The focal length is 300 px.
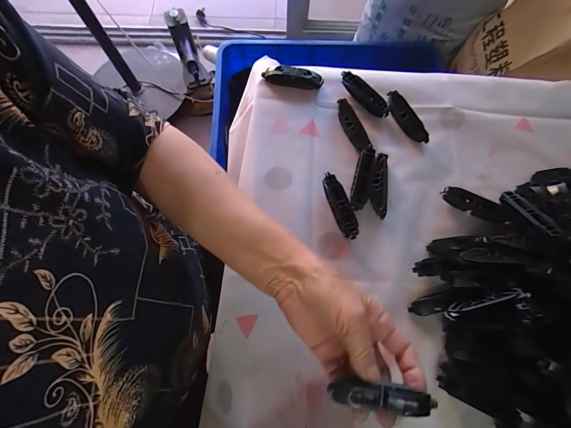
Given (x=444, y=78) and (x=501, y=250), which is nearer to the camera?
(x=501, y=250)

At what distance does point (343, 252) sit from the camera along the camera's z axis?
351mm

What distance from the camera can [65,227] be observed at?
0.674 ft

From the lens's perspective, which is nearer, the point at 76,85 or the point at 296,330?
the point at 76,85

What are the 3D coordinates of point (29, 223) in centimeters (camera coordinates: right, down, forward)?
(-15.5, 0.6, 18.4)

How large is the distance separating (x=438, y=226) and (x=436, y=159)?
0.290 ft

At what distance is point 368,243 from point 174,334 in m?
0.235

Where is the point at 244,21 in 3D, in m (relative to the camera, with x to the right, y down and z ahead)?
(-0.159, -0.753, 1.188)

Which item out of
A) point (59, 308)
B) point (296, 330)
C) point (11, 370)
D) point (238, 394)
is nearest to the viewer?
point (11, 370)

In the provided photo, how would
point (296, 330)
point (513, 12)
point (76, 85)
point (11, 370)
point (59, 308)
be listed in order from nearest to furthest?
1. point (11, 370)
2. point (59, 308)
3. point (76, 85)
4. point (296, 330)
5. point (513, 12)

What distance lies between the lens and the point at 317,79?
405mm

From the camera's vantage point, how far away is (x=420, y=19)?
0.777m

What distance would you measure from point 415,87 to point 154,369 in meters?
0.456

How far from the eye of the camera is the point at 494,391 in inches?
11.44

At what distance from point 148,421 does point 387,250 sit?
0.321m

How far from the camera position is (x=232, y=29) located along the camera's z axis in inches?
45.89

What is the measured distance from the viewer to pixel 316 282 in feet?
0.832

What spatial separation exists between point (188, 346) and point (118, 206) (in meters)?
0.185

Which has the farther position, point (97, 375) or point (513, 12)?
point (513, 12)

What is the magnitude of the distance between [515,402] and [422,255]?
0.155 m

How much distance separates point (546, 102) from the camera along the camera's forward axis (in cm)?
40.3

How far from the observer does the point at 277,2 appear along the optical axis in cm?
119.4

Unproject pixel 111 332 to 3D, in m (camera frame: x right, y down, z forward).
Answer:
(-0.139, 0.094, 0.242)
